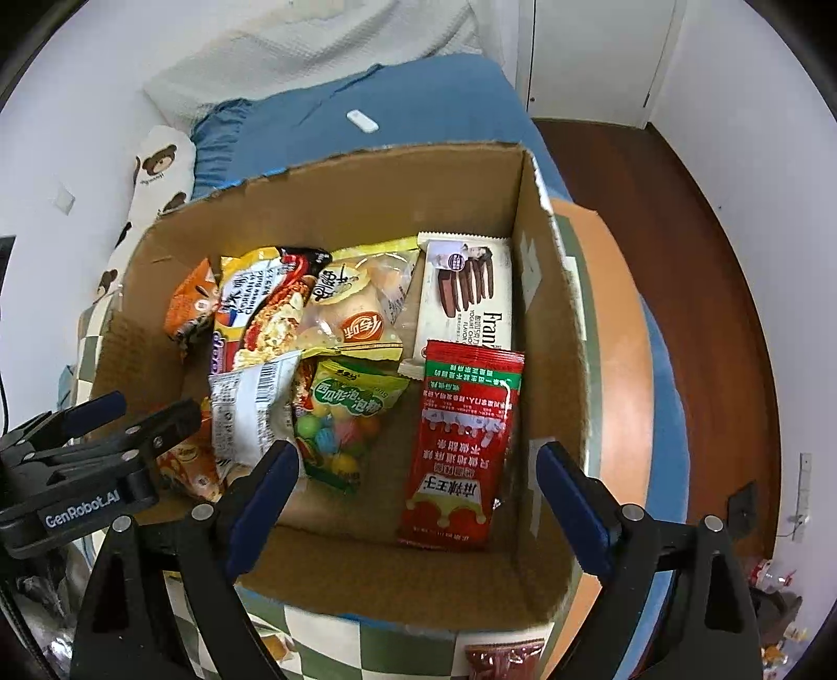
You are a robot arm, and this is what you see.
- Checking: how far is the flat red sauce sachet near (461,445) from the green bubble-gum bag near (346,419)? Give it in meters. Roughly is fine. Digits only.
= 0.07
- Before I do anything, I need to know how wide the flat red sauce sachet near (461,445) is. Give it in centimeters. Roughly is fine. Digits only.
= 5
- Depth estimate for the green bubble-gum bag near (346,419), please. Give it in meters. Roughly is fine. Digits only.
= 0.20
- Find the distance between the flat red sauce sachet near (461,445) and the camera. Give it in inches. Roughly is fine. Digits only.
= 7
